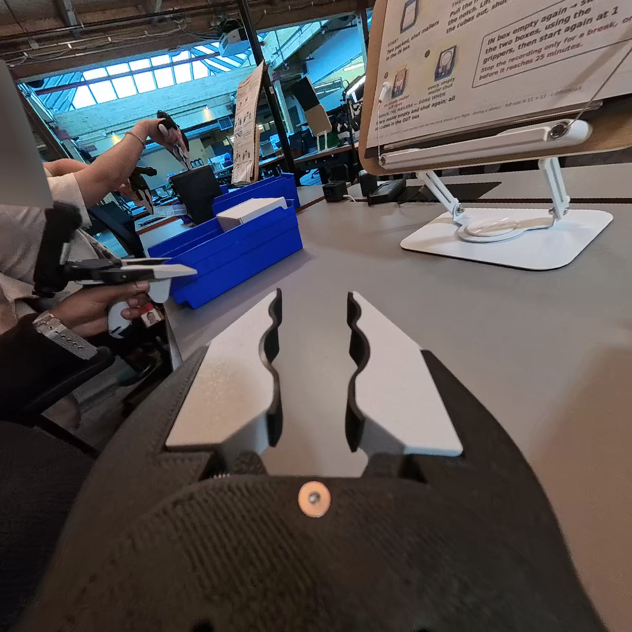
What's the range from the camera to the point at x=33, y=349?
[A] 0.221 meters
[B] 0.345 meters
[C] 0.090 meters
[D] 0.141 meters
B
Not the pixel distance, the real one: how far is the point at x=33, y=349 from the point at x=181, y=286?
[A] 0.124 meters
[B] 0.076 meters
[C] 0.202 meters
C
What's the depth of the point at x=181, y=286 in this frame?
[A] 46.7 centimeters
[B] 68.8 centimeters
A
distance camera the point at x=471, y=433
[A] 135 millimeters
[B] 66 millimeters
B
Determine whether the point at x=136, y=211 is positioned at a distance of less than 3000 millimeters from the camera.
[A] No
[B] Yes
A
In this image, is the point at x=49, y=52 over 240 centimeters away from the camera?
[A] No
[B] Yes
B
